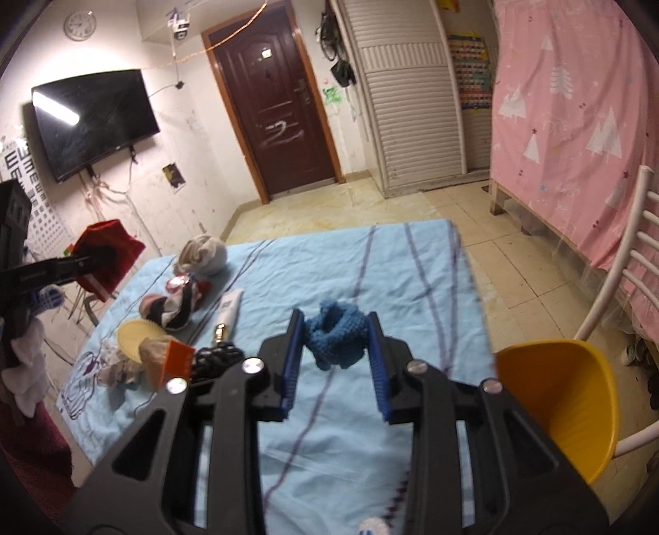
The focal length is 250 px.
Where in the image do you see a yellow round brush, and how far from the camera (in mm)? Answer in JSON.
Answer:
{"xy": [132, 334], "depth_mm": 213}

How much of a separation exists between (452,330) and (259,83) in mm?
2598

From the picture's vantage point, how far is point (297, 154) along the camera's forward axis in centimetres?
239.6

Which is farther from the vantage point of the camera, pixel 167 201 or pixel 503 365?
pixel 167 201

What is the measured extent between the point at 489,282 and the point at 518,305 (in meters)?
0.204

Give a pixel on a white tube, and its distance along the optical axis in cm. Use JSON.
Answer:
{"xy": [229, 309], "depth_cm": 25.4}

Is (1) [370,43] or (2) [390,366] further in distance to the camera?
(1) [370,43]

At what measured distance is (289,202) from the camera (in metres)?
2.492

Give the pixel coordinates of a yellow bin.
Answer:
(564, 403)

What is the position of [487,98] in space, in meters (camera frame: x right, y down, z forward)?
(1.288, -1.346, 1.512)

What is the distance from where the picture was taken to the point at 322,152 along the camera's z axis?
2.387 meters

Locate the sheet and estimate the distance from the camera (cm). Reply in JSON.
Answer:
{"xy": [411, 288], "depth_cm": 22.7}

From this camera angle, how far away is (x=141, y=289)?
0.365 m

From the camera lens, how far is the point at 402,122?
1.651m

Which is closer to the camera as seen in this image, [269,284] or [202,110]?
[269,284]

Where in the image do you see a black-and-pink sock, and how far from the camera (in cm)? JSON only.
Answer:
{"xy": [173, 307], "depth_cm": 24.1}

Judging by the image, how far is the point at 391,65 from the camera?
4.535 ft

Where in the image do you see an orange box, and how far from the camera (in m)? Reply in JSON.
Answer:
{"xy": [174, 364], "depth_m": 0.164}

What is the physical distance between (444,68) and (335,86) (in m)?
1.017

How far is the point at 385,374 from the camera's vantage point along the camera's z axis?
0.077 metres

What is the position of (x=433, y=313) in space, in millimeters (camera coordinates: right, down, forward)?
(84, 45, 199)

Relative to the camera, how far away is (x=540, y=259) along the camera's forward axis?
107.5 cm

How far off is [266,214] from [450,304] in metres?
2.391
